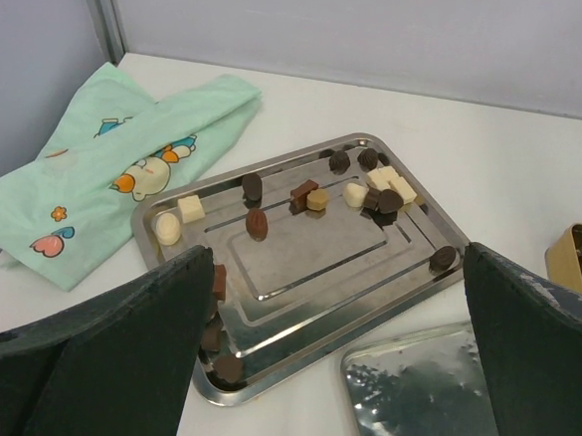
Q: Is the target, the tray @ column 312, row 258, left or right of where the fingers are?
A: left
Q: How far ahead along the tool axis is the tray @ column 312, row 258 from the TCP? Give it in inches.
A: 7.1
